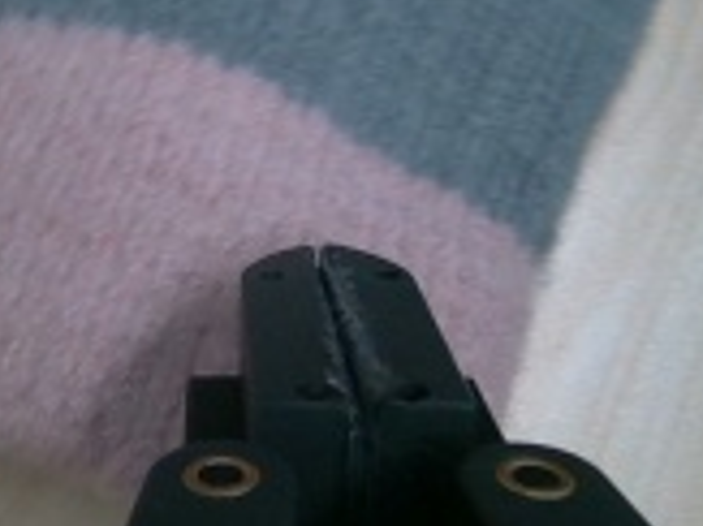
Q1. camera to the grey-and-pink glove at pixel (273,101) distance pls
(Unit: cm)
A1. 13.4 cm

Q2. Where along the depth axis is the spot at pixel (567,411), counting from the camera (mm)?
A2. 138 mm

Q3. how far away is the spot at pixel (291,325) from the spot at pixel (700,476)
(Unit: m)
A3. 0.080 m

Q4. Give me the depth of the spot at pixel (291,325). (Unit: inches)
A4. 3.5 in

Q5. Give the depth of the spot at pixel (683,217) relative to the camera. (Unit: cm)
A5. 15.5 cm

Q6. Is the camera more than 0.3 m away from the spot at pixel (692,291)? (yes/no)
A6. no

